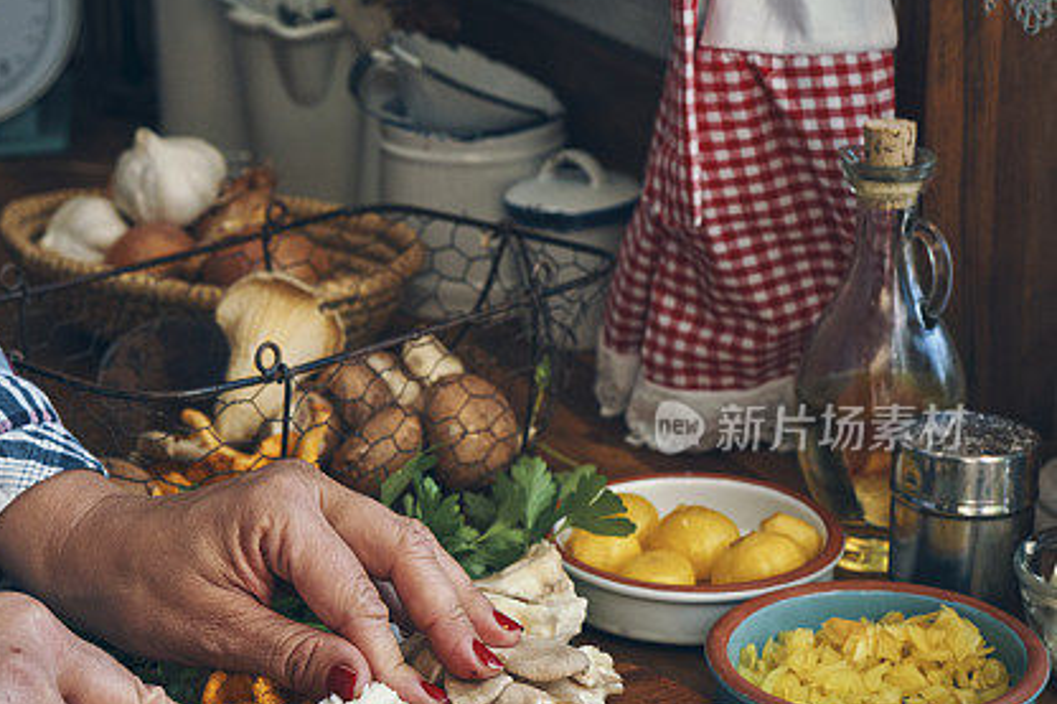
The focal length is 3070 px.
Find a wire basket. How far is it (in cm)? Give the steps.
Pixel: (311, 382)
Edges: (36, 382), (580, 331)
Size in pixels = √((580 - 36)² + (382 - 331)²) = 546 px
Actual size ≈ 27.1 cm
Depth = focal length × actual size / size in pixels = 3070 × 27.1 / 546 = 152.4 cm
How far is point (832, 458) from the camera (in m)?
1.42
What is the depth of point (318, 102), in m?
2.01
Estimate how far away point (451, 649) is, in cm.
124.0
